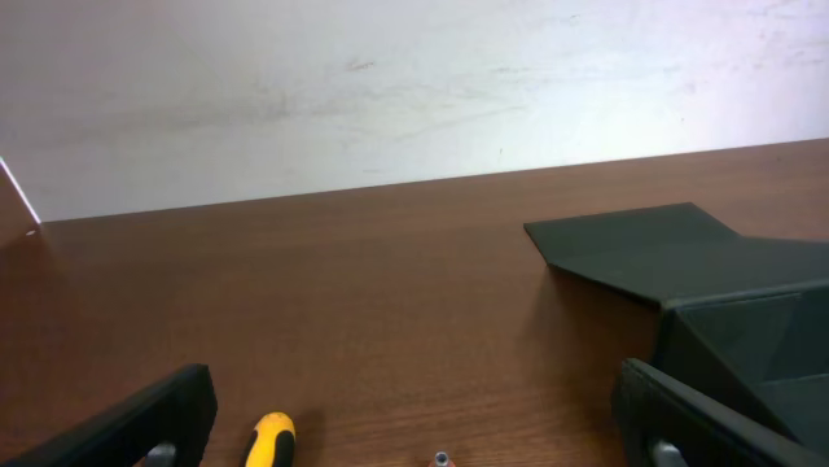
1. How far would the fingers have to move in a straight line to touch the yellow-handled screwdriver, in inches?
About 7.6 inches.
